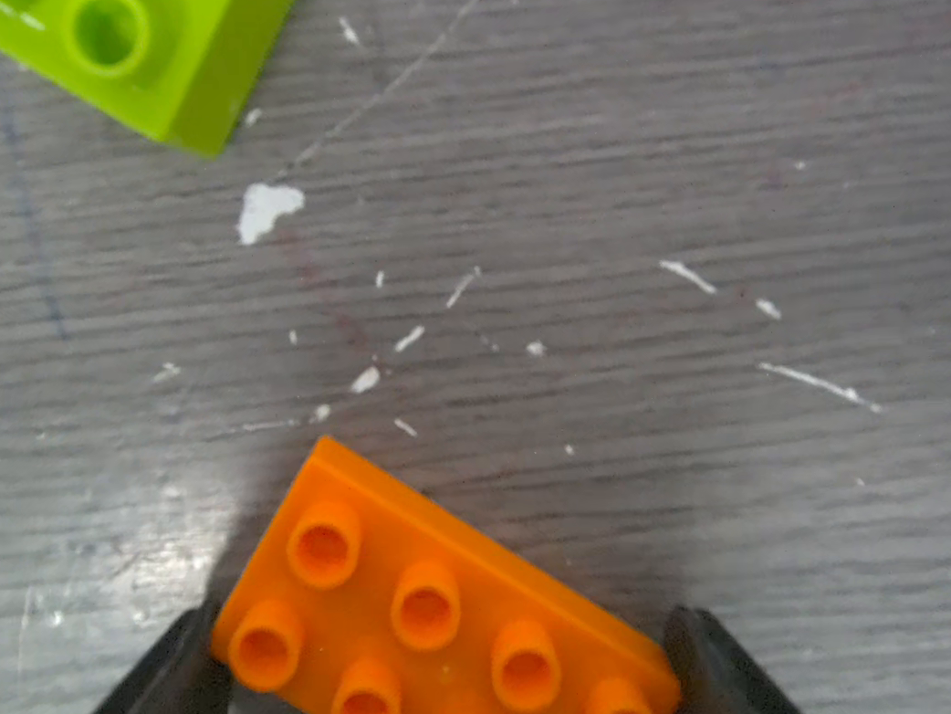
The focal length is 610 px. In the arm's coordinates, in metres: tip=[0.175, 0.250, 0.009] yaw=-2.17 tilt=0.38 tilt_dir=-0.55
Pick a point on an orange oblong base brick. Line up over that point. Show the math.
Orange oblong base brick: pixel (444, 653)
Where the gripper would land: (469, 638)
Gap right in the picture ≈ -0.003 m
Gap up in the picture ≈ 0.005 m (measured in the arm's xy plane; from this camera angle, the point appears below the landing spot)
Picture right, in the arm's axes = (cos(yaw), sin(yaw)) = (cos(-2.17), sin(-2.17)) = (-0.564, -0.826)
Picture up, in the arm's axes = (-sin(yaw), cos(yaw)) = (0.826, -0.564)
Move = gap right * picture right + gap up * picture up = -0.003 * (-0.564, -0.826) + 0.005 * (0.826, -0.564) = (0.006, 0.000) m
Goal = tip + move = (0.175, 0.250) + (0.006, 0.000) = (0.181, 0.250) m
Distance to move = sqrt(0.006^2 + 0.000^2) = 0.006 m
Already lined up (within 0.02 m)? 0.006 < 0.02, so yes
